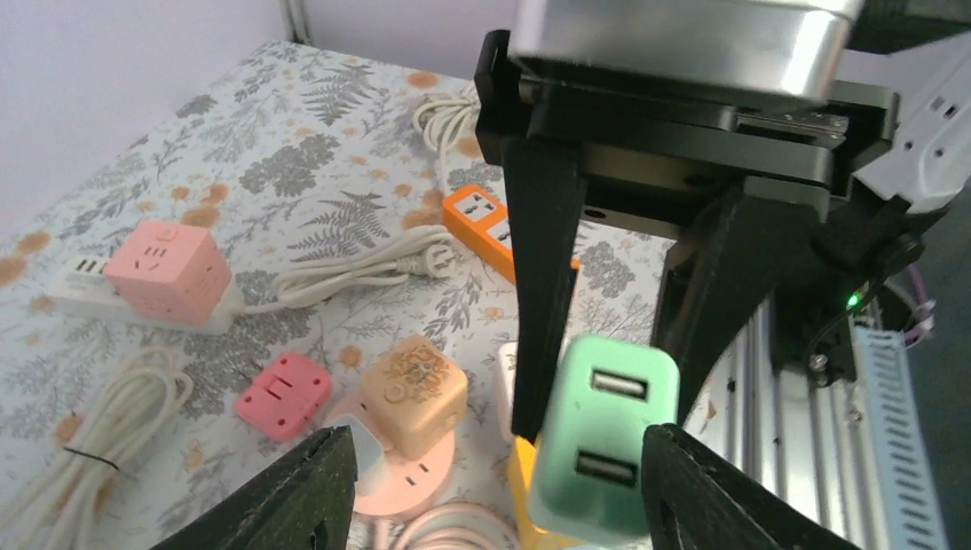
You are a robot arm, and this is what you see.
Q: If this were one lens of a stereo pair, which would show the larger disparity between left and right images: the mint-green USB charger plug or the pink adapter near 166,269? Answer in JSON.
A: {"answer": "the mint-green USB charger plug"}
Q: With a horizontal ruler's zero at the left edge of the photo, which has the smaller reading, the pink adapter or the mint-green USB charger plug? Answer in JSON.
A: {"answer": "the pink adapter"}
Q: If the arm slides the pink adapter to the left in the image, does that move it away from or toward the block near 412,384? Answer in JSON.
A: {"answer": "away from"}
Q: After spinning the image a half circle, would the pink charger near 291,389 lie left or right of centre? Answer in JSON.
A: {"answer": "right"}
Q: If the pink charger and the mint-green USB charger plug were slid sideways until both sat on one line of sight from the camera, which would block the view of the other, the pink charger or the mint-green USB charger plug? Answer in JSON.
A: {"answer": "the mint-green USB charger plug"}
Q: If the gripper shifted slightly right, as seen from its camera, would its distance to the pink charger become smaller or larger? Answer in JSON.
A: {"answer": "larger"}
